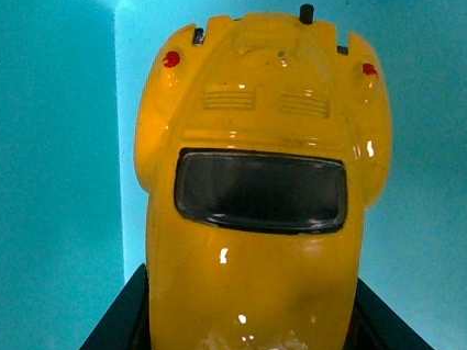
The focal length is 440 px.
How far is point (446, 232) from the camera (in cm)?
16.9
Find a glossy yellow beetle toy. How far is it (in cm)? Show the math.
Position in the image: (255, 237)
Opposite edges: (147, 217), (364, 217)
Size in pixels = 364 - 147 = 217 px
Actual size ≈ 3.5 cm
Depth = focal length * actual size / size in pixels = 440 * 3.5 / 217 = 7.1 cm
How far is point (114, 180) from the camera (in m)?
0.21
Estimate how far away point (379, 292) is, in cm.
17.8
